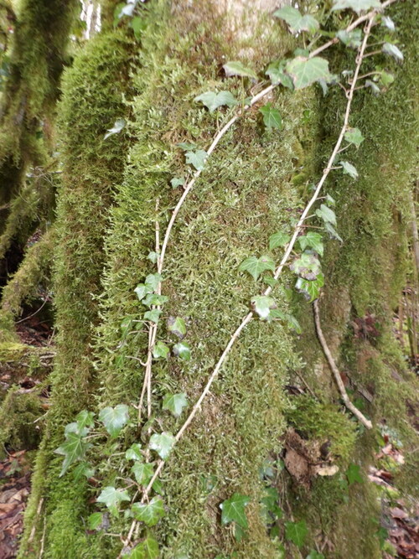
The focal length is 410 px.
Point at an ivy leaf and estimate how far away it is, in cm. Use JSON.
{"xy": [307, 70], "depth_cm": 44.8}
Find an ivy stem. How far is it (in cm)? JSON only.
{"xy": [289, 247], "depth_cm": 50.8}
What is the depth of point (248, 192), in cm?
47.3
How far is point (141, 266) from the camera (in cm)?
46.3
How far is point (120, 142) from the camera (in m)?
0.540
